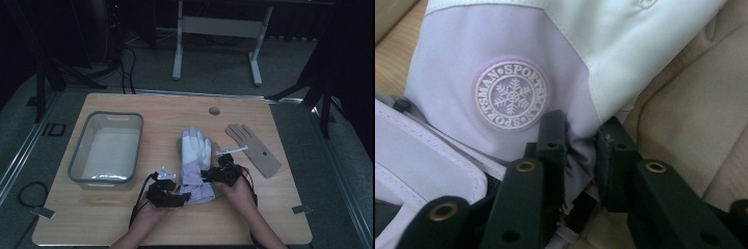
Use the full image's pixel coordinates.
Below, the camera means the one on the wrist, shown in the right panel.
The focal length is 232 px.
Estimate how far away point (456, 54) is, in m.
0.087
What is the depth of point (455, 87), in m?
0.090
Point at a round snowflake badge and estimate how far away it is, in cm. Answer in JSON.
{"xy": [511, 95], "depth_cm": 8.9}
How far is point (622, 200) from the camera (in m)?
0.078
